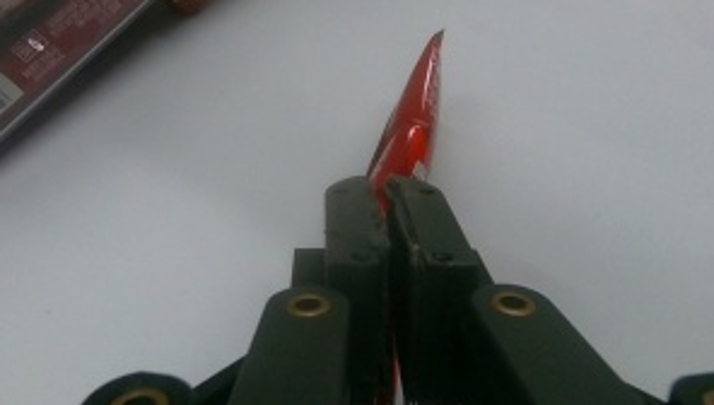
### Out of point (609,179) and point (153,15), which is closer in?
Point (609,179)

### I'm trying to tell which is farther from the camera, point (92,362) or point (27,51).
Point (27,51)

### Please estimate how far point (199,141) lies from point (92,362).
About 7.4 centimetres

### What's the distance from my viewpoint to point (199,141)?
About 16.8 centimetres

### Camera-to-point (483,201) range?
About 16.2 centimetres

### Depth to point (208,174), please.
About 16.0 centimetres

